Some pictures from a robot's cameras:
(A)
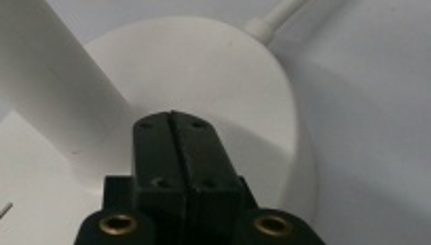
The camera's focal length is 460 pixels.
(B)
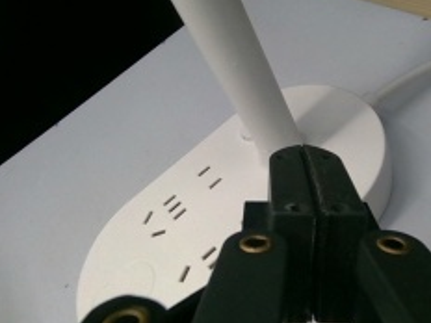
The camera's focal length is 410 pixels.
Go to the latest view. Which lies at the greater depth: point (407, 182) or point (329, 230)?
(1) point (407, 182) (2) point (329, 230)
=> (1)
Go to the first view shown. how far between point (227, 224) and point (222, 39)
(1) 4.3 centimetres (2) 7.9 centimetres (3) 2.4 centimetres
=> (2)
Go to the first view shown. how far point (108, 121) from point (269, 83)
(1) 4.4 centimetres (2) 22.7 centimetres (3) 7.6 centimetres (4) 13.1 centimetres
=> (1)
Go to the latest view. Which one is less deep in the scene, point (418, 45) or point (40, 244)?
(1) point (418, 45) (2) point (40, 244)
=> (1)
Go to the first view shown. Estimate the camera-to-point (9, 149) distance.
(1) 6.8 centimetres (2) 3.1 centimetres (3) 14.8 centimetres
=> (3)
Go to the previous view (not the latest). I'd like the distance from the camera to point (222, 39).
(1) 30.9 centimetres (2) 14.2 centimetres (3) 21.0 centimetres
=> (2)
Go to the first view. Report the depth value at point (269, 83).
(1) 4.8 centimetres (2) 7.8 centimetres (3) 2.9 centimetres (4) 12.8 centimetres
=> (4)
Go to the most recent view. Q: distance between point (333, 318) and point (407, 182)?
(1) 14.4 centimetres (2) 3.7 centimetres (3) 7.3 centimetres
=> (1)
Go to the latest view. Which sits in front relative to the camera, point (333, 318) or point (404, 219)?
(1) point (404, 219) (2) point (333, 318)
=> (2)
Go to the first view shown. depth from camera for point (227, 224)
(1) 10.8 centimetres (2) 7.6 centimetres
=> (2)
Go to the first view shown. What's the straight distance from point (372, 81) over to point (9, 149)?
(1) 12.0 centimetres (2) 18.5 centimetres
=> (1)
